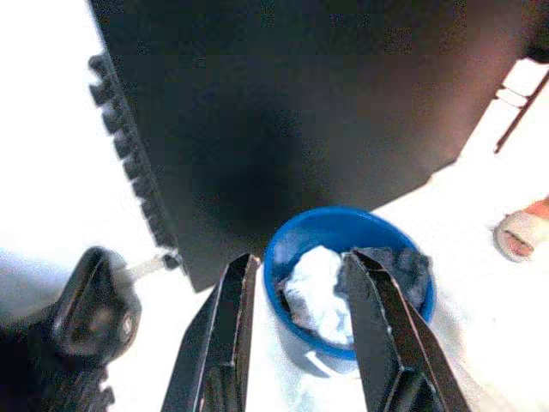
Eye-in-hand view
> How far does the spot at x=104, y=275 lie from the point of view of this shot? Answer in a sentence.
It's about 71.9 cm away.
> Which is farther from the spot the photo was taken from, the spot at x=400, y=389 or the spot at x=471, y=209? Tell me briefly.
the spot at x=471, y=209
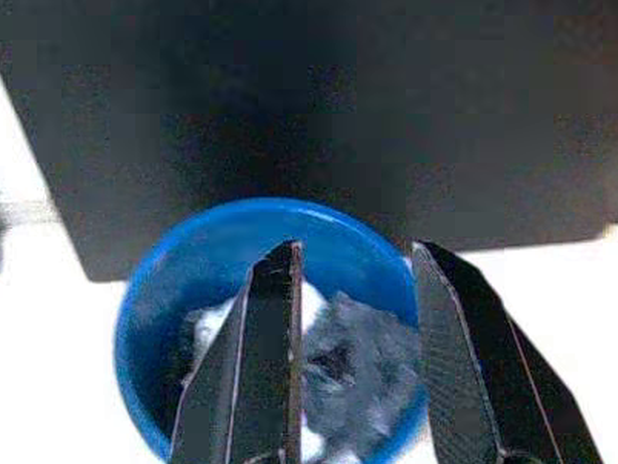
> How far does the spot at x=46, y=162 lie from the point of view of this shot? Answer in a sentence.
It's about 70.4 cm away.
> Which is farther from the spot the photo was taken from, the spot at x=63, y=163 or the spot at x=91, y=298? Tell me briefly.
the spot at x=91, y=298
